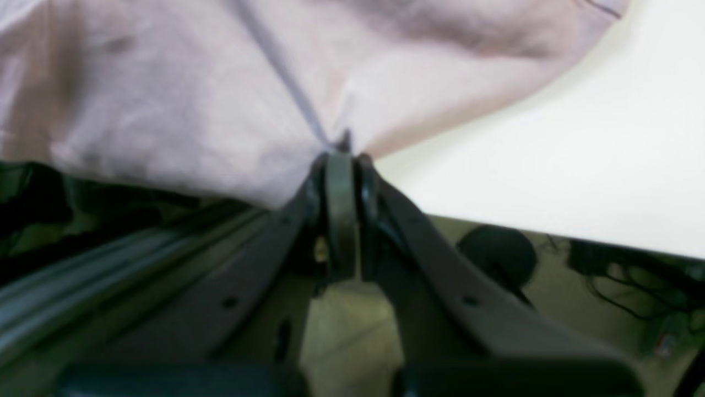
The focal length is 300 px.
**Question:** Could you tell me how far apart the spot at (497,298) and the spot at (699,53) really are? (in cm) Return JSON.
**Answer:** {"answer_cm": 10.3}

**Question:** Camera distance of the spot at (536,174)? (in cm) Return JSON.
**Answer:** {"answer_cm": 10.4}

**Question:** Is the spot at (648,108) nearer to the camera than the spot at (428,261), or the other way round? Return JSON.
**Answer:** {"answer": "spot at (428,261)"}

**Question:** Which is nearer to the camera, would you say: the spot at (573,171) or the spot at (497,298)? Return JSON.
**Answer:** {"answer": "spot at (497,298)"}

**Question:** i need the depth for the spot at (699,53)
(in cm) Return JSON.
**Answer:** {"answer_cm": 8.8}

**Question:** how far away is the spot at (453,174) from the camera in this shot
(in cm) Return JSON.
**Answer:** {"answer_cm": 11.0}

